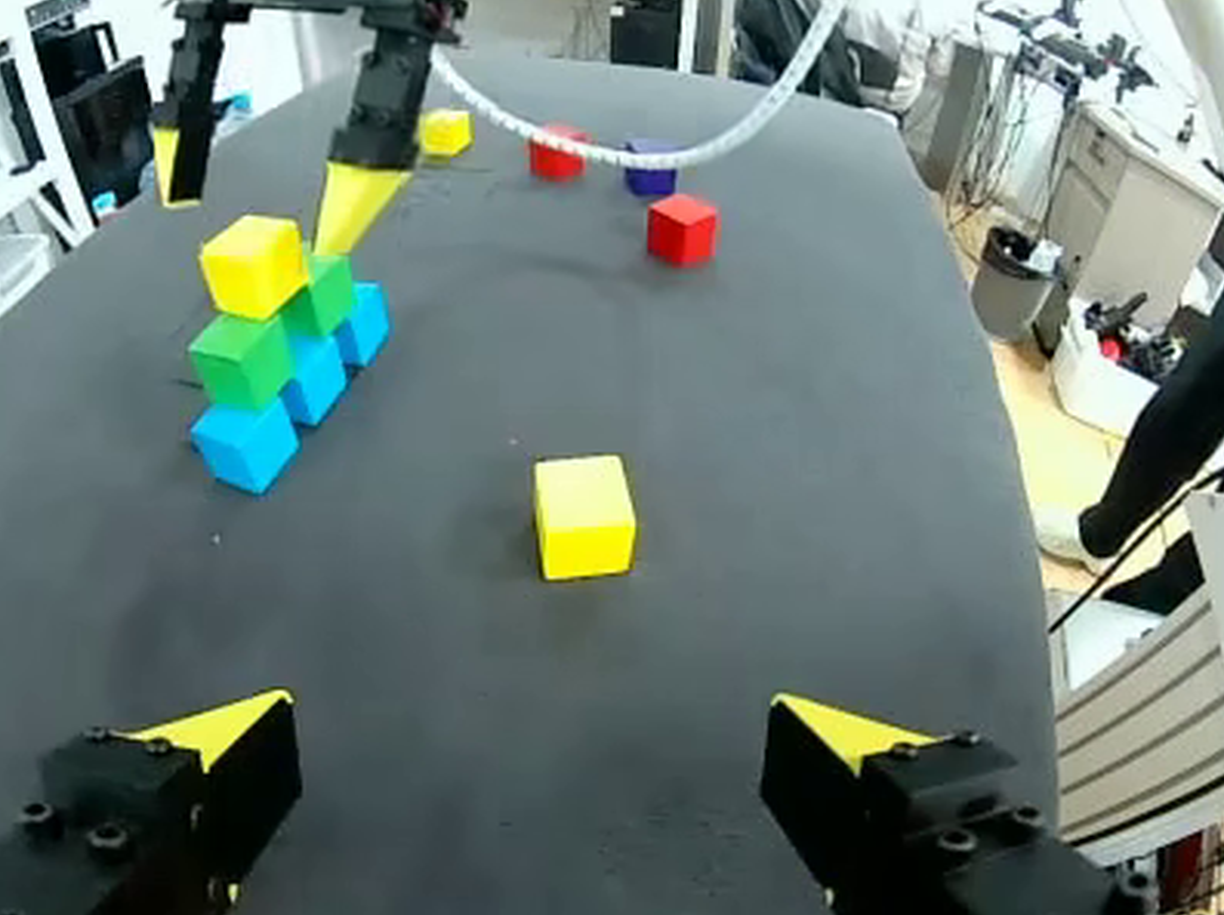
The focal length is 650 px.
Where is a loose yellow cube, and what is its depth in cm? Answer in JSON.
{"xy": [584, 516], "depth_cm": 21.0}
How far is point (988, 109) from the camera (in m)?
1.757
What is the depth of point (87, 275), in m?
0.401
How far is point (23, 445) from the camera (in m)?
0.283
